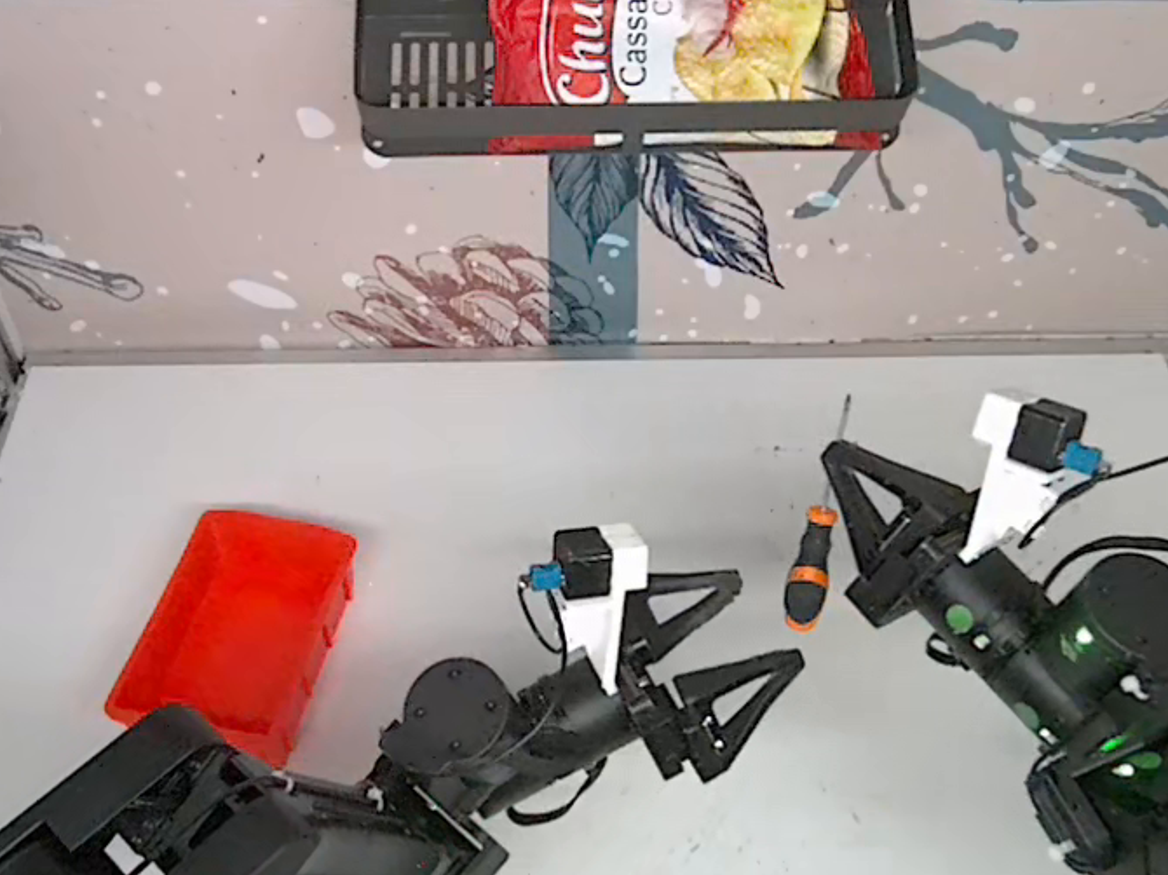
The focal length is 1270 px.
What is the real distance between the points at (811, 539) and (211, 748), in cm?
39.0
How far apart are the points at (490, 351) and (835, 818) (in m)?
0.572
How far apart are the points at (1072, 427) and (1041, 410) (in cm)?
2.0
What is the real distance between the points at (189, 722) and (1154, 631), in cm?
44.1
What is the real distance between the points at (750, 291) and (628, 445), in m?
0.206
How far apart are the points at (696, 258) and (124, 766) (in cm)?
81.6
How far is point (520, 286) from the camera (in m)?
1.226
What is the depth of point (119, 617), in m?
1.052
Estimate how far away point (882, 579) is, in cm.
69.5
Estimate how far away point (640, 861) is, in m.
0.913
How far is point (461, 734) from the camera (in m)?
0.655
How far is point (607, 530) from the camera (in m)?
0.704
